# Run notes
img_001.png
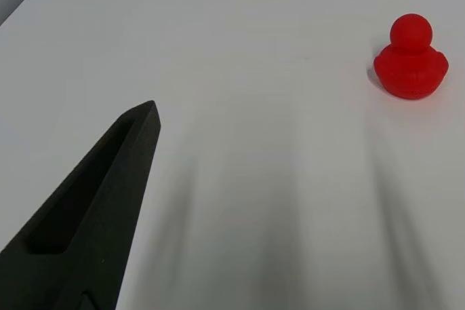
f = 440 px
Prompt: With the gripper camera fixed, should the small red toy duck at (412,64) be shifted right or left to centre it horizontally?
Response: Left

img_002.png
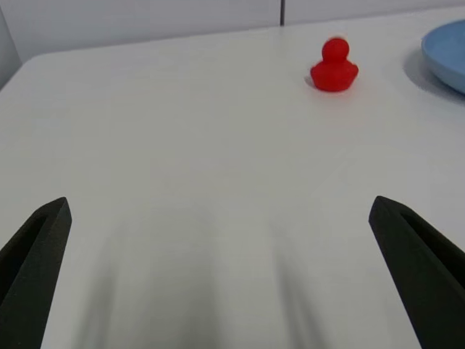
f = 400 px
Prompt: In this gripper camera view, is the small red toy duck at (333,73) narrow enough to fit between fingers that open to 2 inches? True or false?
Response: True

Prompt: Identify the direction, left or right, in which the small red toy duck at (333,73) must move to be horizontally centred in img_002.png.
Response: Left

